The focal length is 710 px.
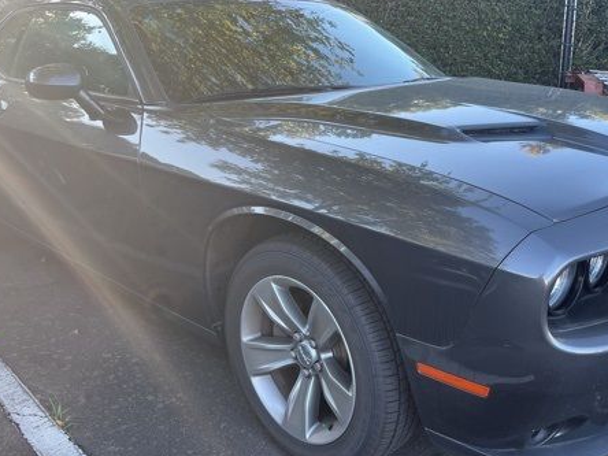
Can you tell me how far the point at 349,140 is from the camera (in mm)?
2307

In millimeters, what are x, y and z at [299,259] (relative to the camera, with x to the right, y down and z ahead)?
(-14, 98, 2213)

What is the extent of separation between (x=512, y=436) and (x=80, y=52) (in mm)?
2627

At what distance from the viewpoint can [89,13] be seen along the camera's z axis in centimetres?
336

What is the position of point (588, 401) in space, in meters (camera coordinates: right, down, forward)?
(0.75, 0.46, 1.82)

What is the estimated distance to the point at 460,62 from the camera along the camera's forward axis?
28.1ft

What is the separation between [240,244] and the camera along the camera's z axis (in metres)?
2.55

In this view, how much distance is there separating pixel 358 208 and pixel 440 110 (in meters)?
0.79

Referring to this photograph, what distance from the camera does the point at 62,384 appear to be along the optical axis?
3.03 meters

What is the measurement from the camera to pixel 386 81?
10.8 feet

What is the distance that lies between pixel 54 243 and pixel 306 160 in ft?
6.11

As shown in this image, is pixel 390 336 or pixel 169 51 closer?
pixel 390 336

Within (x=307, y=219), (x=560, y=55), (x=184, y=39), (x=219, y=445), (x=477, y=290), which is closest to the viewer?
(x=477, y=290)

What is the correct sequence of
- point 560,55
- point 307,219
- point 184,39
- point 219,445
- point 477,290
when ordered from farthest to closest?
point 560,55, point 184,39, point 219,445, point 307,219, point 477,290

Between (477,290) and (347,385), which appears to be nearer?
(477,290)

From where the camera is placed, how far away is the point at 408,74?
3.48 meters

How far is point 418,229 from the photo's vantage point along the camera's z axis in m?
1.89

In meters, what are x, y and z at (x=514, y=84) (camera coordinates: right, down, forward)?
(1.03, -0.71, 3.43)

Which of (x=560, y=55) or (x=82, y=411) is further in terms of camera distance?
(x=560, y=55)

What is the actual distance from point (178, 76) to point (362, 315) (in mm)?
1400

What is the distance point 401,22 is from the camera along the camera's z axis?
8501mm

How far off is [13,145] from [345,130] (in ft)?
6.75

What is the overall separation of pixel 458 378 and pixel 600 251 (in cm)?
50
